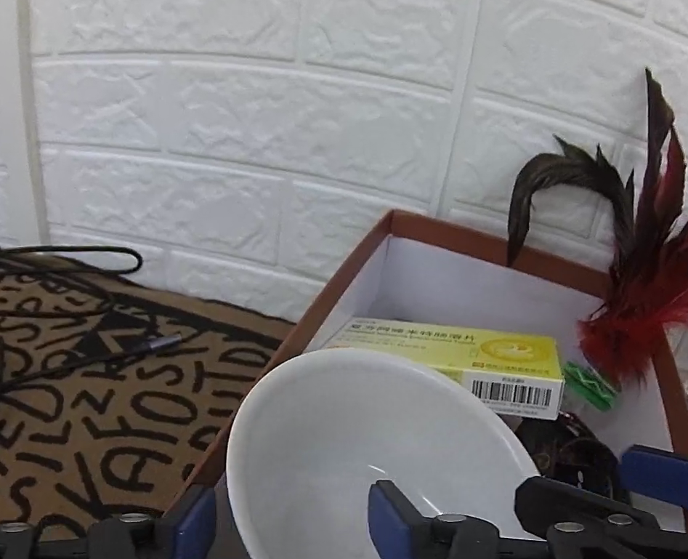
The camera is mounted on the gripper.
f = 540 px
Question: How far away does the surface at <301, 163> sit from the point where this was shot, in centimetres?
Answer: The depth of the surface at <301, 163> is 36.0 centimetres.

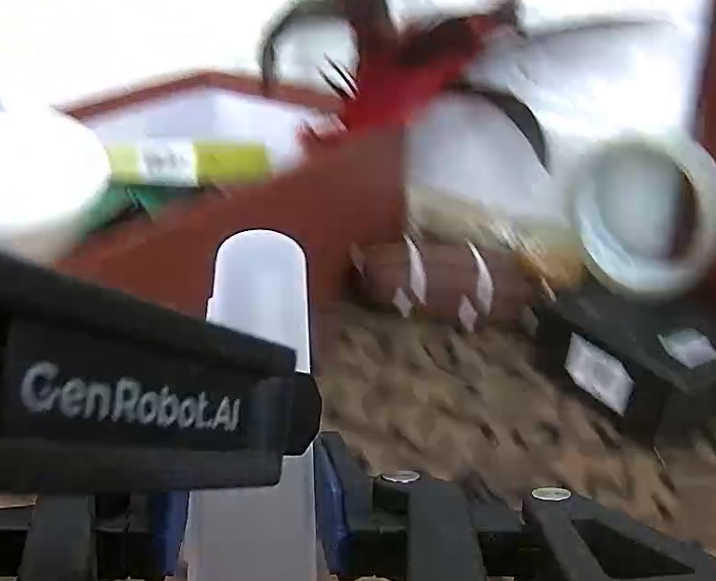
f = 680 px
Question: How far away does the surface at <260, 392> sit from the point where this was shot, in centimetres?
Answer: The depth of the surface at <260, 392> is 7.6 centimetres.

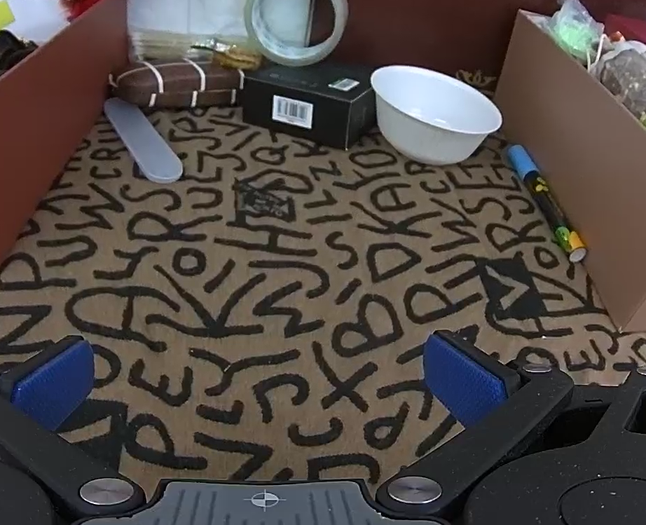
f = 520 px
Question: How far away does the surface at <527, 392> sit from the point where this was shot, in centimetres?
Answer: The depth of the surface at <527, 392> is 9.3 centimetres.

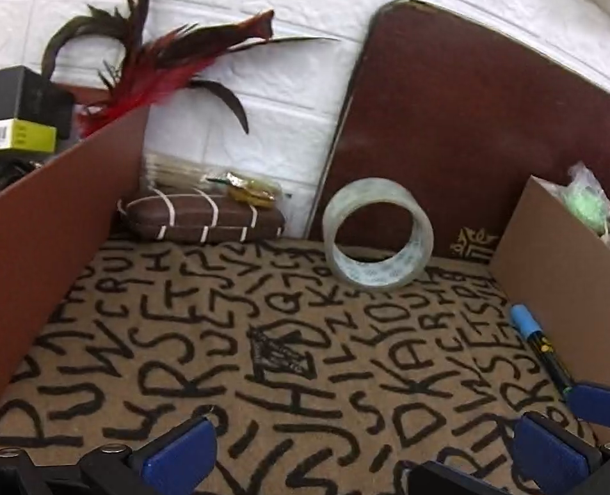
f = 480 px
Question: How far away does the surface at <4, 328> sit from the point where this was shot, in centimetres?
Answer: The depth of the surface at <4, 328> is 20.9 centimetres.

